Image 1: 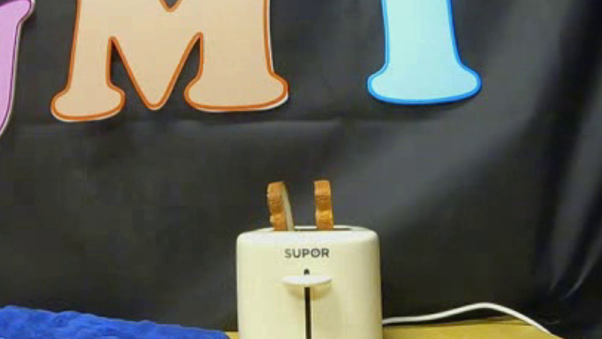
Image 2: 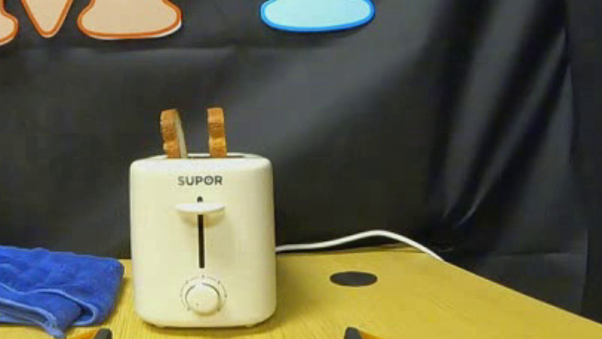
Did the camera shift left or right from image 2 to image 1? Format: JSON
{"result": "left"}
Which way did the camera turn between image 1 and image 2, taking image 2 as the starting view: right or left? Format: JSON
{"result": "left"}
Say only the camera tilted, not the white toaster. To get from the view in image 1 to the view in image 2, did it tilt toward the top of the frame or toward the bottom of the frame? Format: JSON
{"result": "toward the bottom of the frame"}
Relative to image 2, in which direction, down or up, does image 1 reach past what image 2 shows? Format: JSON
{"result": "up"}
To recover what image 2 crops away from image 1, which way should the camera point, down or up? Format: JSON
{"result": "up"}
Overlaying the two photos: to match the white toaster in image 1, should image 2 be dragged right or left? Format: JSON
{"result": "right"}
